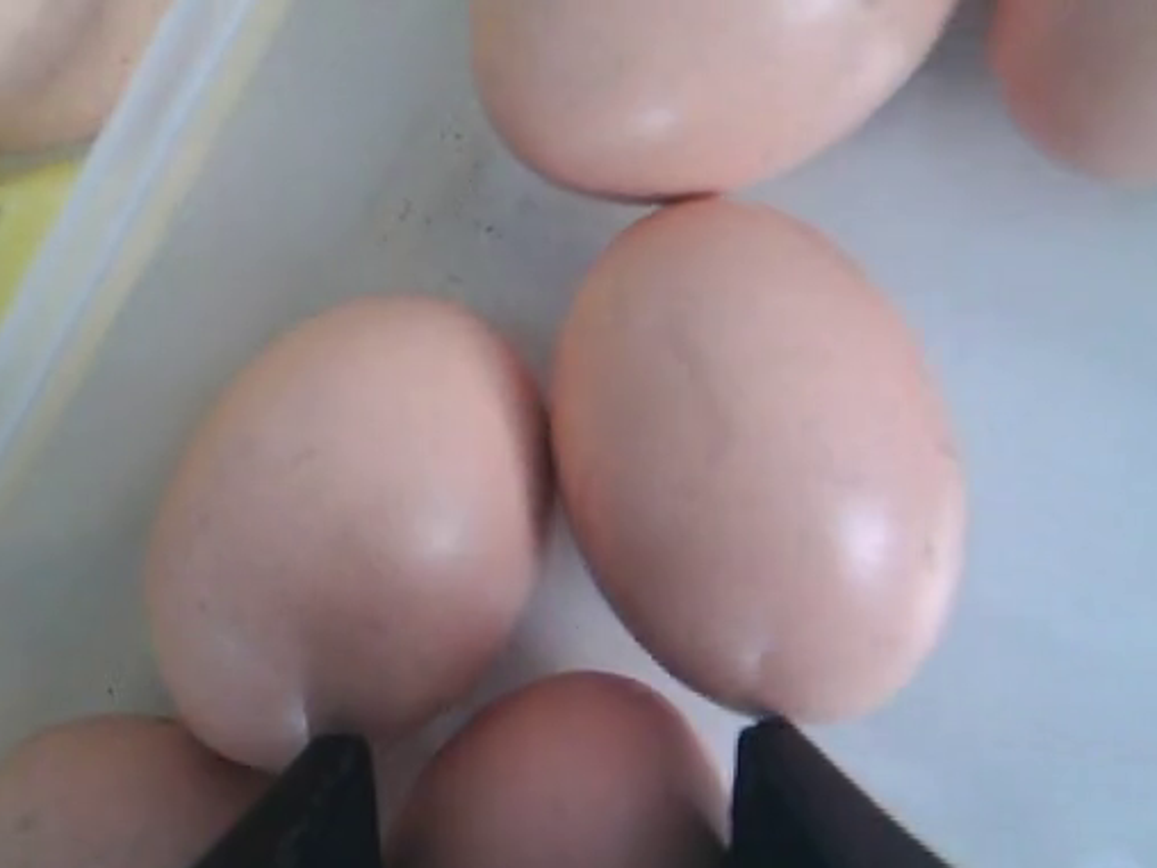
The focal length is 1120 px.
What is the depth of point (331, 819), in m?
0.097
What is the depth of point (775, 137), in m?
0.111
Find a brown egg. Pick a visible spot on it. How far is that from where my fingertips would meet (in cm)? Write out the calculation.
Where the fingertips would meet: pixel (553, 816), depth ≈ 12.0 cm
Brown egg: pixel (757, 465), depth ≈ 10.4 cm
Forward = object depth - fingertip depth = 10.4 - 12.0 = -1.6 cm
Right of the fingertips ≈ 1.9 cm
Down from the fingertips ≈ -3.7 cm
Straight-line distance = sqrt(forward^2 + right^2 + down^2) = sqrt((-1.6)^2 + 1.9^2 + (-3.7)^2) = 4.5 cm
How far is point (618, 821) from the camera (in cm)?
10.8
